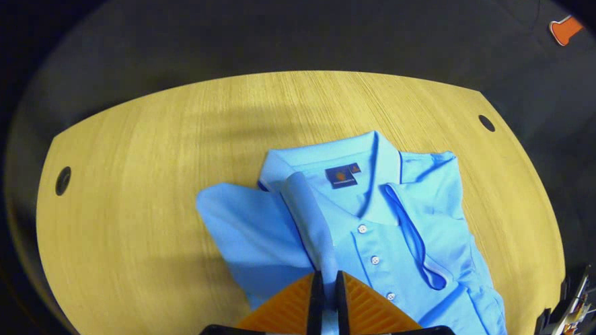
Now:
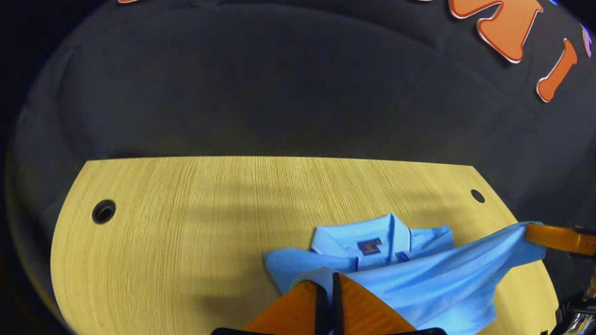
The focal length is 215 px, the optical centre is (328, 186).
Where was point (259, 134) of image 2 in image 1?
[200, 53]
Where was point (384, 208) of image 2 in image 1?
[367, 124]
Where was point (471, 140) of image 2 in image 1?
[478, 59]
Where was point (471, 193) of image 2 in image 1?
[479, 119]
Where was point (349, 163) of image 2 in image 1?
[323, 74]
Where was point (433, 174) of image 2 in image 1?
[433, 92]
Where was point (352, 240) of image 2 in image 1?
[317, 167]
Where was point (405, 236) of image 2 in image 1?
[393, 162]
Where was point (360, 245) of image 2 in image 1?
[330, 173]
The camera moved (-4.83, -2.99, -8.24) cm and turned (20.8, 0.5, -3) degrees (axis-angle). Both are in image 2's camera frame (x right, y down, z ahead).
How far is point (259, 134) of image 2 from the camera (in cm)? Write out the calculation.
Same point in image 1: (200, 53)
Lens distortion: too large to triangulate
Estimated depth ≈ 33.5 cm
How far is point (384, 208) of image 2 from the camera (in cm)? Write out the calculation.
Same point in image 1: (367, 124)
Lens distortion: too large to triangulate
Estimated depth ≈ 38.0 cm
